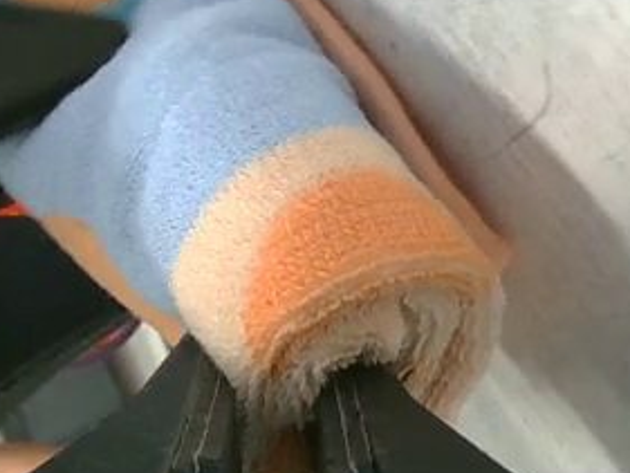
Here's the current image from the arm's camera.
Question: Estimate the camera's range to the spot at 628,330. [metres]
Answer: Approximately 0.122m

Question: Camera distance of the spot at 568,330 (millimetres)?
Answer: Approximately 139mm

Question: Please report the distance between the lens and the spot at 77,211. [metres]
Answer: Approximately 0.152m

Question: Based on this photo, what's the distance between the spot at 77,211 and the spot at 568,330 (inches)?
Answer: Approximately 3.3in

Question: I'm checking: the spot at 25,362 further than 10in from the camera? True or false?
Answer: False

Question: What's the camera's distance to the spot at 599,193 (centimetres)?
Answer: Approximately 11.4cm

